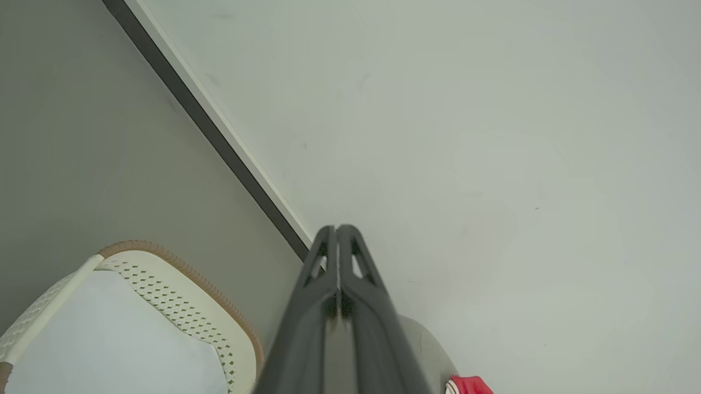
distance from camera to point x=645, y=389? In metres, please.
1.084 metres
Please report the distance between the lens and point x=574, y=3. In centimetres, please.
51.0 centimetres
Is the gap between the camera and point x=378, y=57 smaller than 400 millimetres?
No
